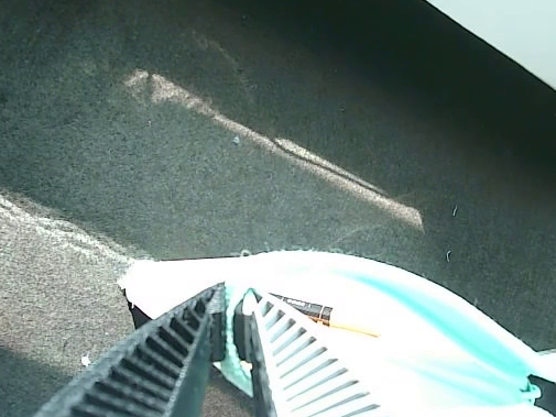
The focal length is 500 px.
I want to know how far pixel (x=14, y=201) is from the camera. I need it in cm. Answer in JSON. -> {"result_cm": 30}
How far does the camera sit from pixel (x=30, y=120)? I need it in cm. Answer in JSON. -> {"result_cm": 31}
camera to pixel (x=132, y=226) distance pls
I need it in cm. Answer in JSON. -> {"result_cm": 31}
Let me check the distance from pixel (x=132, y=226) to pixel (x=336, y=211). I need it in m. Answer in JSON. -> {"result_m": 0.14}
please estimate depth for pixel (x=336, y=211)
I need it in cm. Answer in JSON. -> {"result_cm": 35}
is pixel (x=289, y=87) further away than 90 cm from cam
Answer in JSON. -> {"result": false}
